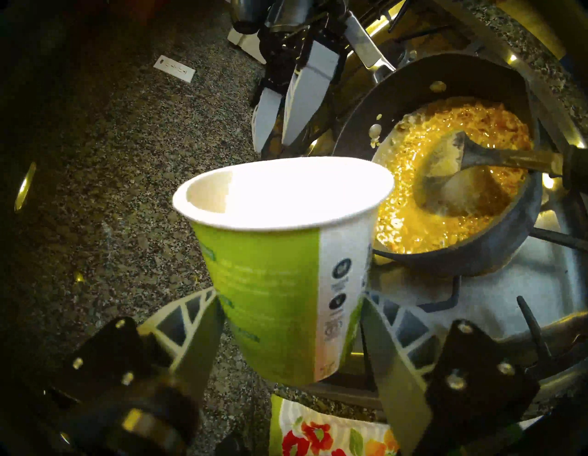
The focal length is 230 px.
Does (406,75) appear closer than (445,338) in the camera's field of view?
No

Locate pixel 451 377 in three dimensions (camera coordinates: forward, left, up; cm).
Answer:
(5.0, -4.2, -3.9)

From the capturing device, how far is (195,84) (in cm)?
59.5

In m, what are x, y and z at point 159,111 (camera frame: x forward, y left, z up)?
(0.492, 0.328, 0.287)

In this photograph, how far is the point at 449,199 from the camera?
0.155 meters

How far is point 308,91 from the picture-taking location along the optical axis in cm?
16.7

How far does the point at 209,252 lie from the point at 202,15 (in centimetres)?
115.1

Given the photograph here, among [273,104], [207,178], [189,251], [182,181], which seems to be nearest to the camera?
[207,178]

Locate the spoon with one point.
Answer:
(475, 155)

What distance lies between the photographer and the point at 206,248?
7.4cm

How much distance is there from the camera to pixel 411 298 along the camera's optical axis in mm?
213

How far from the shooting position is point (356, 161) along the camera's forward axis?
104 mm

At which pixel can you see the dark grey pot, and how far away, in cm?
(509,241), 10.7 cm

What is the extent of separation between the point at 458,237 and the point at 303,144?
1.155 feet

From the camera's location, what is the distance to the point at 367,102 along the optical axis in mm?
181

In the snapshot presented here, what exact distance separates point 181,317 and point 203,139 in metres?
0.571

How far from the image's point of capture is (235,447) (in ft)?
0.800

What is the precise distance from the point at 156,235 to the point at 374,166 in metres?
0.432
